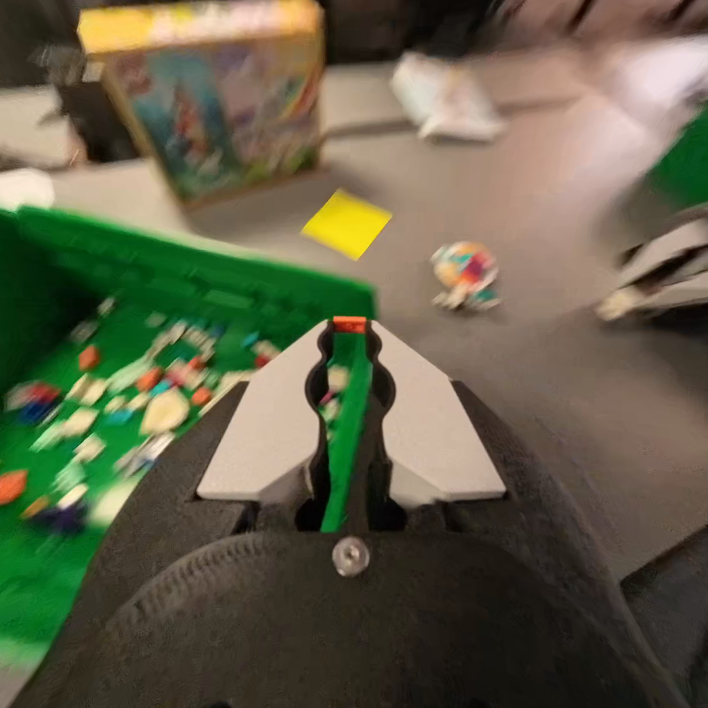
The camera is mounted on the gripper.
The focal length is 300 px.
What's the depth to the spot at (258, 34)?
Close to 0.256 m.
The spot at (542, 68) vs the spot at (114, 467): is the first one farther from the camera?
yep
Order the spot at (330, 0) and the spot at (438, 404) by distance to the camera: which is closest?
The spot at (438, 404) is closer to the camera.
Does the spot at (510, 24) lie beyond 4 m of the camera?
nope
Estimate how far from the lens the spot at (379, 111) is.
0.474 m, roughly.
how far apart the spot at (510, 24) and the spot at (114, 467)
It's about 3.818 m.
